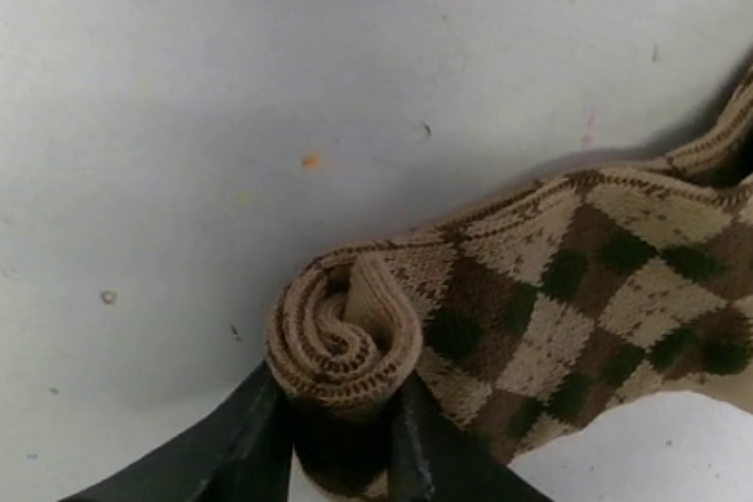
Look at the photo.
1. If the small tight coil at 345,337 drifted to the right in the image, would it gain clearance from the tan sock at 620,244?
No.
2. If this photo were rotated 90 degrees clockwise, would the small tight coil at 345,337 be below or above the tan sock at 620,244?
Above.
